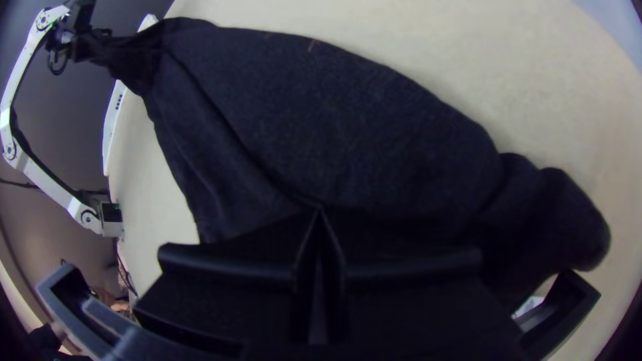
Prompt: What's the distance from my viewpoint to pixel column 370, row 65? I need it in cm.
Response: 12.5 cm.

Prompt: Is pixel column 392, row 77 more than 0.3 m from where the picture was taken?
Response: No.

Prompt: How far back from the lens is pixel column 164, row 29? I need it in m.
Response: 0.297 m.

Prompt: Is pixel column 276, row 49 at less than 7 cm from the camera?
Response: No.

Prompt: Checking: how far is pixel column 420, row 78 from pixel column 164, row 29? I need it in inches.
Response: 16.7 in.

